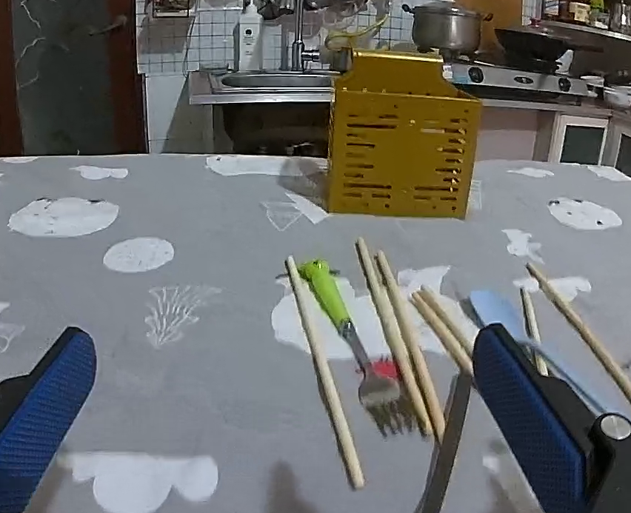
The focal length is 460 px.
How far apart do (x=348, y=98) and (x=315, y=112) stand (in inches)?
33.47

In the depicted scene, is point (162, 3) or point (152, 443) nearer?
point (152, 443)

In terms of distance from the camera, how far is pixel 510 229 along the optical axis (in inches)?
17.88

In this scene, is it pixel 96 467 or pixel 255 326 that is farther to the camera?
pixel 255 326

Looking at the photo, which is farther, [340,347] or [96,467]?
[340,347]

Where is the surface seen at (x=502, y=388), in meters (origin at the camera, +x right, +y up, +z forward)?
(0.043, -0.031, 0.095)

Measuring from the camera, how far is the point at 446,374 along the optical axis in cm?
26.6

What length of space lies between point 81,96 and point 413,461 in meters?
1.723

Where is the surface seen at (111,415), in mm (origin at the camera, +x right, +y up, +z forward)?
(-107, -88, 218)

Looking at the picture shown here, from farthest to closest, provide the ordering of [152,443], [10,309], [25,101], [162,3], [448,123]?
[25,101]
[162,3]
[448,123]
[10,309]
[152,443]

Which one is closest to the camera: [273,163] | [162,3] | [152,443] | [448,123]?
[152,443]

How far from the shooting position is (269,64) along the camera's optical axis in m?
1.582

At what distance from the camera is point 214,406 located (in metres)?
0.235

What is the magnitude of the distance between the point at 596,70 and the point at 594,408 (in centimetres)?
231.5

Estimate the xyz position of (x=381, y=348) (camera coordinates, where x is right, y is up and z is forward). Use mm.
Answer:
(43, -59, 288)

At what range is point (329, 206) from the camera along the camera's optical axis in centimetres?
47.5

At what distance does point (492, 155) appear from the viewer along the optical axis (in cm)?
143.7

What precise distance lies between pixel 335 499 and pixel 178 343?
0.466 ft

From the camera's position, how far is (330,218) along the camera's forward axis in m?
0.453

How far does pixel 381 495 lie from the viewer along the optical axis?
0.191 metres

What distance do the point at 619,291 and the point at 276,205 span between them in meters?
0.354

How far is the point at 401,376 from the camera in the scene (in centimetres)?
26.4

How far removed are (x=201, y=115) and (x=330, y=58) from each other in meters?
0.535
